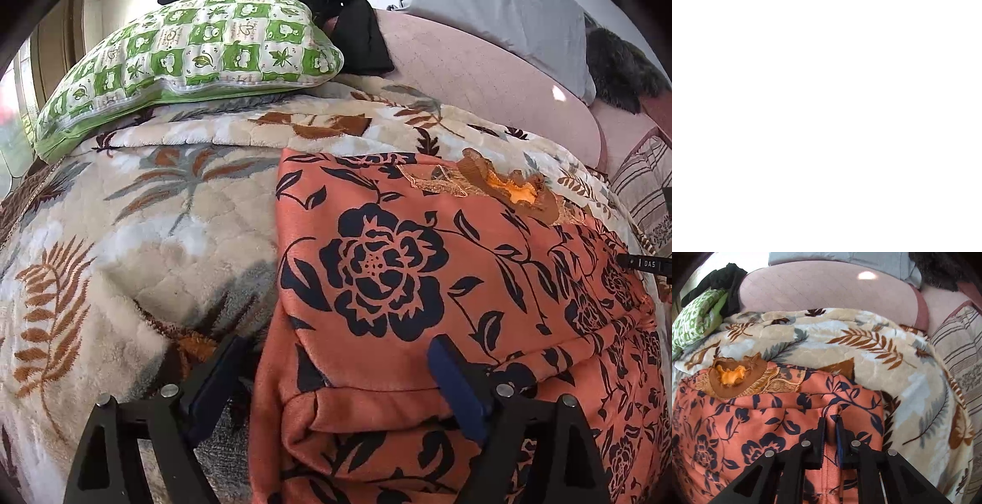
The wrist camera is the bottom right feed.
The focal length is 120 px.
From the lens, the pink cushion @ (827, 288) is about 25.2cm away.
Seen from the camera, the collar @ (732, 376) lies at a depth of 16.7cm.
Between point (855, 483) and point (739, 388), the one that lies farther from the camera is point (739, 388).
Seen from the camera, point (754, 328) lies further off than point (927, 382) by about 4.1cm.
Going straight from point (855, 483) to point (748, 443) covers 13.8cm.
Point (815, 342) sits 23.7cm from the camera.
The distance from the pink cushion @ (827, 288) to point (815, 342) is 19.0cm.
